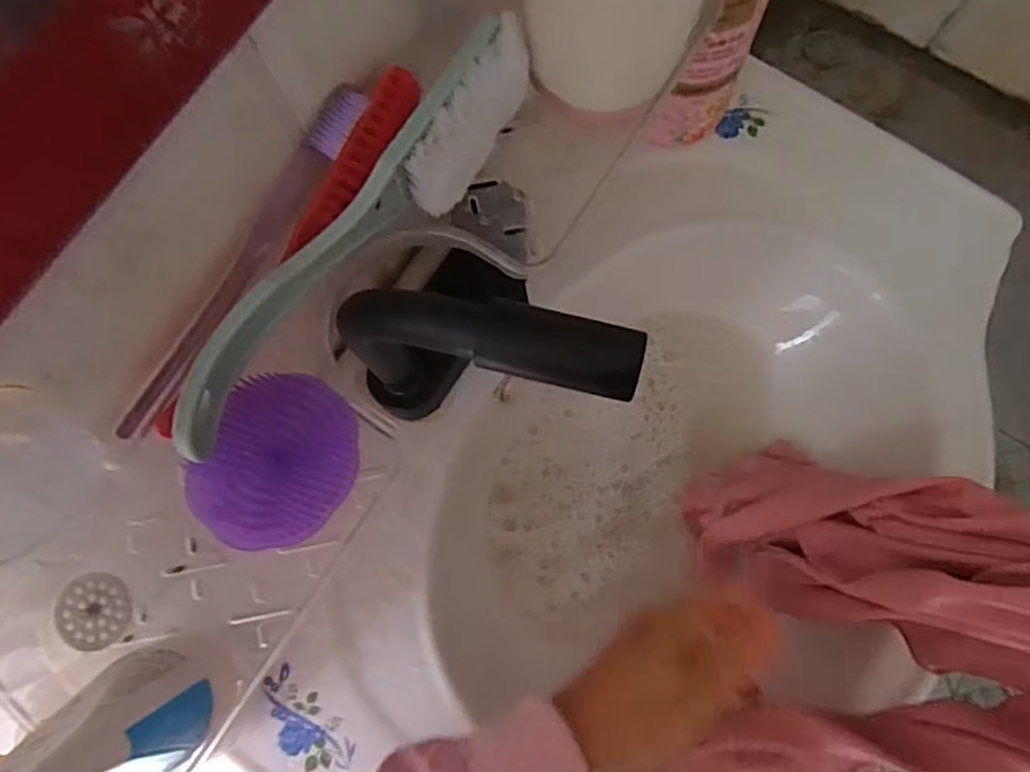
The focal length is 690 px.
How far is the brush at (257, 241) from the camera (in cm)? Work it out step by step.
Edge pixels: (355, 87), (129, 440)
True size across the line of sight ~ 17.9 cm
Apparent size = sqrt((355 - 129)**2 + (440 - 87)**2) = 419 px
Distance from the camera = focal length * true size / apparent size = 690 * 17.9 / 419 = 29.5 cm
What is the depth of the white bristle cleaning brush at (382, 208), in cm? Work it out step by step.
Edge pixels: (528, 51), (177, 453)
True size across the line of sight ~ 22.8 cm
Apparent size = sqrt((528 - 177)**2 + (453 - 51)**2) = 534 px
Distance from the camera = focal length * true size / apparent size = 690 * 22.8 / 534 = 29.5 cm
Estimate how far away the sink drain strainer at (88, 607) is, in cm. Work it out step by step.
Edge pixels: (53, 612), (133, 612)
True size across the line of sight ~ 3.6 cm
Apparent size = 133 - 53 = 80 px
Distance from the camera = focal length * true size / apparent size = 690 * 3.6 / 80 = 31.1 cm
